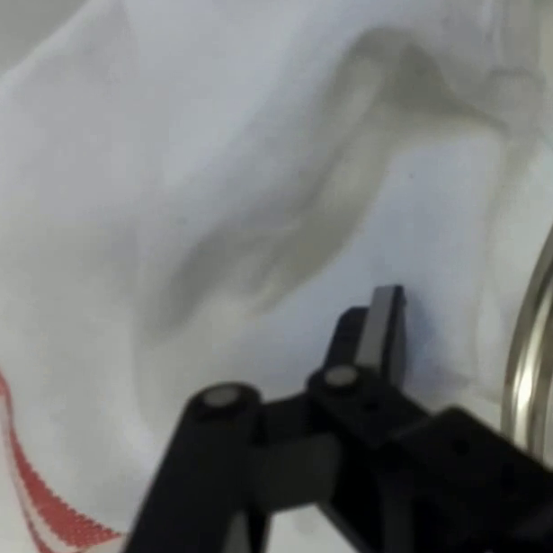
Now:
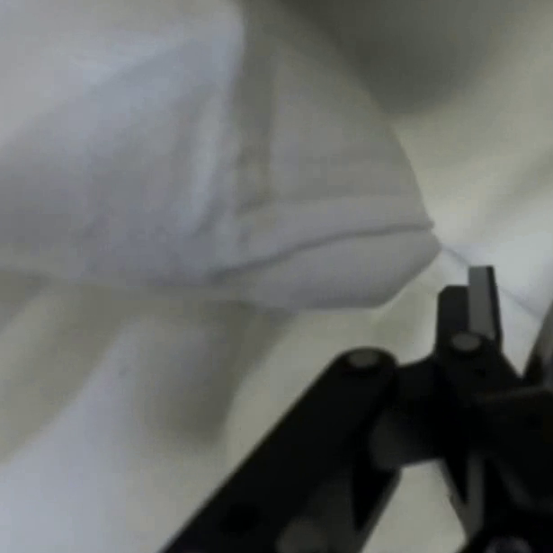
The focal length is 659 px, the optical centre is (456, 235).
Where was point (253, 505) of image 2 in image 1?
on the gripper
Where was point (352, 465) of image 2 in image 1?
on the gripper
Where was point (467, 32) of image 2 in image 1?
out of view
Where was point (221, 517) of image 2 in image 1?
on the gripper
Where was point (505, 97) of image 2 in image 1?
out of view
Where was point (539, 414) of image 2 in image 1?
on the gripper
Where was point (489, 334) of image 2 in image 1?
on the gripper
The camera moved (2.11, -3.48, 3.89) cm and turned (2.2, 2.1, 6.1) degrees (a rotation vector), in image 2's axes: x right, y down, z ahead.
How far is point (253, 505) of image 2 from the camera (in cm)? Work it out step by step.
In image 1: it moves with the camera, so can't triangulate
Depth by eye ≈ 8.5 cm
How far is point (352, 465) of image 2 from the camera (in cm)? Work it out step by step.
In image 1: it moves with the camera, so can't triangulate
Depth by eye ≈ 9.7 cm
